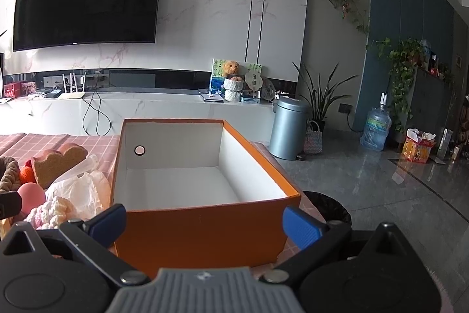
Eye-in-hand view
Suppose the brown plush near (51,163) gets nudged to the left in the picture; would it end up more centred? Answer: no
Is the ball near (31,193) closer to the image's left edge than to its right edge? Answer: yes
